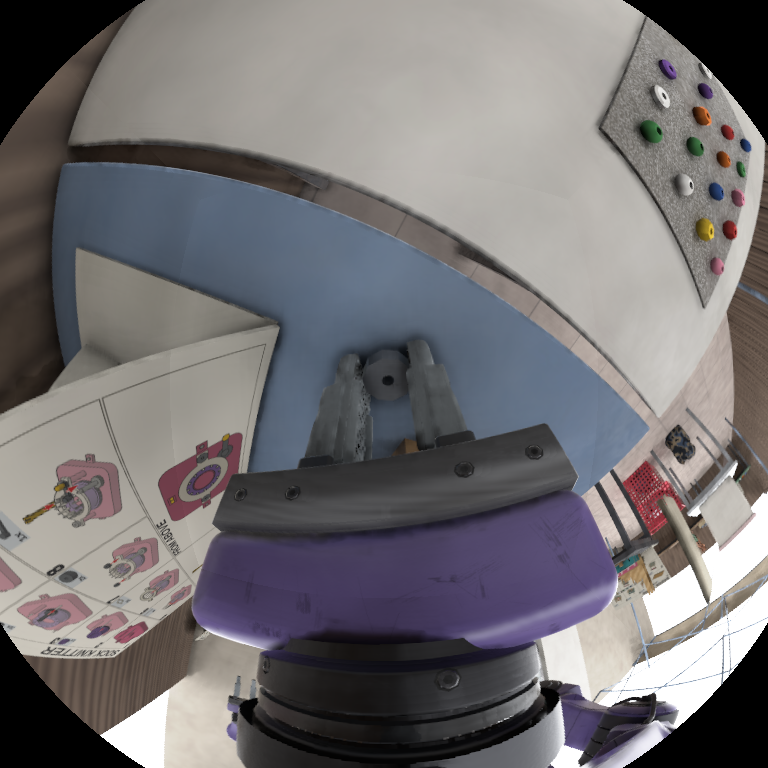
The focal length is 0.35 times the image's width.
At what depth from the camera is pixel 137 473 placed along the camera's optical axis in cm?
9.0

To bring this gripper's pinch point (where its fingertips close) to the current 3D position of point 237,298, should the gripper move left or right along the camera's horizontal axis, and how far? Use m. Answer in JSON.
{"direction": "left", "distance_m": 0.082}

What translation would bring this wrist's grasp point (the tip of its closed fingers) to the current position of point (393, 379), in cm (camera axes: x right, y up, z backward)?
(0.3, -0.6, 0.7)

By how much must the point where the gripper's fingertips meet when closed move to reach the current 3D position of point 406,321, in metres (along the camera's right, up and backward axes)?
(0.010, 0.024, 0.013)

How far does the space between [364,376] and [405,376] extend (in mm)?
21

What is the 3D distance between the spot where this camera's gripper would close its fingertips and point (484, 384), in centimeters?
6.2

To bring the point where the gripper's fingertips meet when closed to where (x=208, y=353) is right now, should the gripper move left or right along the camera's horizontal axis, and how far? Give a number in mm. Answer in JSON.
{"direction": "left", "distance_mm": 78}

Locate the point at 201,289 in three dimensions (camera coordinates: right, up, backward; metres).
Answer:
(-0.103, 0.054, -0.124)

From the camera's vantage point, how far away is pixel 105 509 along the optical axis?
2.91 inches

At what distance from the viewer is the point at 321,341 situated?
14.6 centimetres

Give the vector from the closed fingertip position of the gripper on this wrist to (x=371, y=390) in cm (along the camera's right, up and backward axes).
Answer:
(-0.9, -1.2, 0.6)

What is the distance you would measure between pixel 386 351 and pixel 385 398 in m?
0.026

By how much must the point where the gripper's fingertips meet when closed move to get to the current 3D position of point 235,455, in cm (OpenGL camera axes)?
(-10.8, -6.0, -1.8)

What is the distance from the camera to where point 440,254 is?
32.82 inches

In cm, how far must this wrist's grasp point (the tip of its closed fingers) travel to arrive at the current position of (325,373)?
3.6

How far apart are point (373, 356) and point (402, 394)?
0.026 m

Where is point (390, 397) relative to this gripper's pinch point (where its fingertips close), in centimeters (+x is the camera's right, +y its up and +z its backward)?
(0.2, -1.6, 0.4)

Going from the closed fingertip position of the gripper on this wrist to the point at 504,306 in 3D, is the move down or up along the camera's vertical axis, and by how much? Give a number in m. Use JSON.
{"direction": "up", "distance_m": 0.034}

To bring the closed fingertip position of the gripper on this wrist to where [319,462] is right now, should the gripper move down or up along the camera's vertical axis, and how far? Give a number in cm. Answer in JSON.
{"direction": "down", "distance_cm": 3.3}

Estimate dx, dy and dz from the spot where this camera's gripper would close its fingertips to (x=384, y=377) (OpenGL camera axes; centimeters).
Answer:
(-0.2, -0.5, 0.2)
